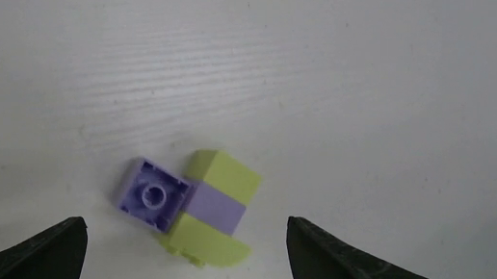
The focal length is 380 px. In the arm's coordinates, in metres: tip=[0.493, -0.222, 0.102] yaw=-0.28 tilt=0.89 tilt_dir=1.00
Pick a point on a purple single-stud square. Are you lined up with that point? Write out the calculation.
Purple single-stud square: at (154, 194)
Spot straight below the gripper: (151, 209)
Error right in the picture: about 0.003 m
Error up in the picture: about 0.008 m
Picture right, in the arm's axes = (cos(yaw), sin(yaw)) = (cos(-0.28), sin(-0.28)) = (0.961, -0.276)
Picture up, in the arm's axes = (-sin(yaw), cos(yaw)) = (0.276, 0.961)
Move = error right * picture right + error up * picture up = 0.003 * (0.961, -0.276) + 0.008 * (0.276, 0.961) = (0.005, 0.007) m
New position = tip + move = (0.493, -0.222) + (0.005, 0.007) = (0.498, -0.215) m
Length of the move = sqrt(0.005^2 + 0.007^2) = 0.009 m
Lined up (within 0.02 m)? 0.009 < 0.02, so yes
